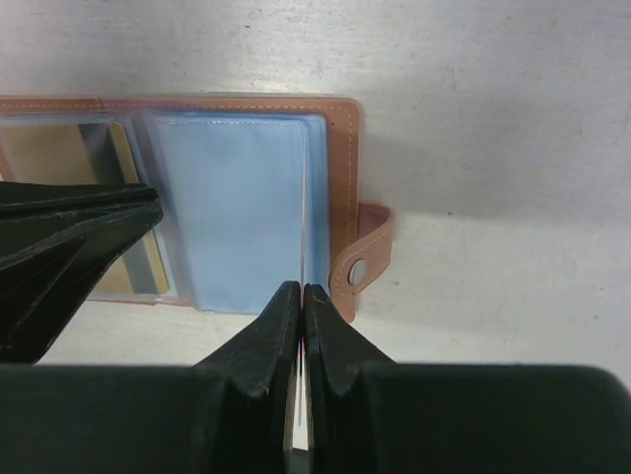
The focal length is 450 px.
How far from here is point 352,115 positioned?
15.9cm

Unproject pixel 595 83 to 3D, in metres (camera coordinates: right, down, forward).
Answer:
(0.090, -0.049, 0.142)

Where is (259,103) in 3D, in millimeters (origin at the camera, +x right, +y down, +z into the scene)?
(-20, -49, 162)

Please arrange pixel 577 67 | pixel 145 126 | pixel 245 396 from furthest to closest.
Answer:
pixel 145 126 > pixel 577 67 > pixel 245 396

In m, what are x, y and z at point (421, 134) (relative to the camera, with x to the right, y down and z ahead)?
(0.038, -0.037, 0.161)

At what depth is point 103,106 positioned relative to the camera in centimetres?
17.2

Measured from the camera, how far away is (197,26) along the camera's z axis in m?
0.152

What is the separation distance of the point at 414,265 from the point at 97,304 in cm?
17.0

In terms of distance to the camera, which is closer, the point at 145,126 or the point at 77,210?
the point at 77,210

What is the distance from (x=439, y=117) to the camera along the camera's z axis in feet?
0.512

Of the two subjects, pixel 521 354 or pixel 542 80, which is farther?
pixel 521 354

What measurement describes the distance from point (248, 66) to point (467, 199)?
9.6 centimetres

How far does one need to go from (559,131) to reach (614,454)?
0.147 metres

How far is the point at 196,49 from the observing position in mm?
157

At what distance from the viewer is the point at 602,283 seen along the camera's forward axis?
0.182 m

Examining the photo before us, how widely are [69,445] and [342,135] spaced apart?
145 mm

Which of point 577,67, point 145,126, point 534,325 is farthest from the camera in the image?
point 534,325

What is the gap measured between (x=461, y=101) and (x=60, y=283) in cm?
15.7

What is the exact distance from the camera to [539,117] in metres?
0.151

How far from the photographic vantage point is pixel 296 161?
16.7 cm

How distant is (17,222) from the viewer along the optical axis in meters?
0.132

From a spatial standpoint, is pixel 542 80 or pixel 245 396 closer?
pixel 245 396

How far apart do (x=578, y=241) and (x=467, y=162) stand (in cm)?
5.6
